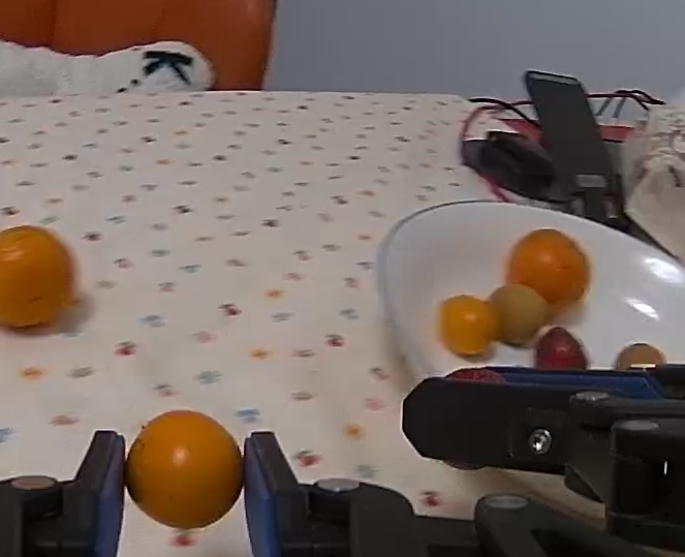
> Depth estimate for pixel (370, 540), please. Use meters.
0.091 meters or so.
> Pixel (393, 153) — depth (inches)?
Around 19.9 inches.
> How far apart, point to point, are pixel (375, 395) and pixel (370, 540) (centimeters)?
I'd say 20.6 centimeters.
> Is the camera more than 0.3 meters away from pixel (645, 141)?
Yep
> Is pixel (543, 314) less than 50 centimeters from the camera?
Yep
